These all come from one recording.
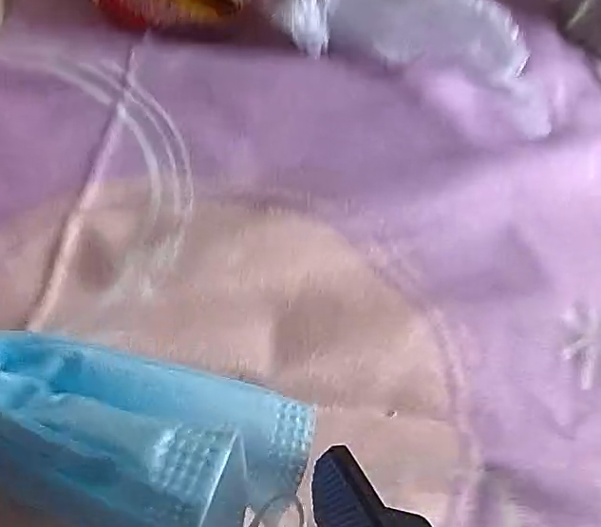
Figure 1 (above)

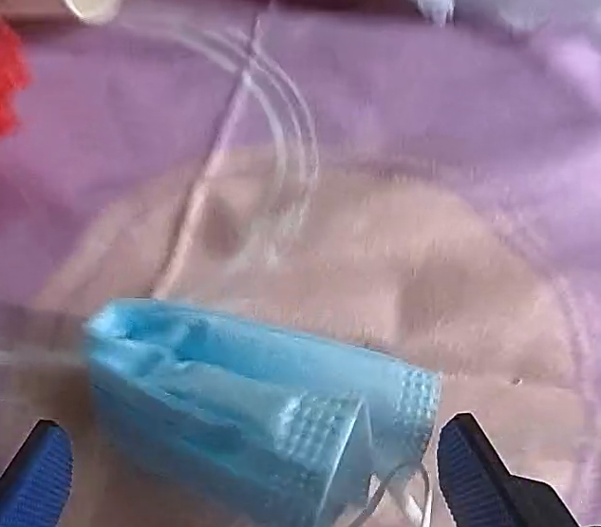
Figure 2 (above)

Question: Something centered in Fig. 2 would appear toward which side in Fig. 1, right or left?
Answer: left

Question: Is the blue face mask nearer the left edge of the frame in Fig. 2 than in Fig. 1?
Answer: no

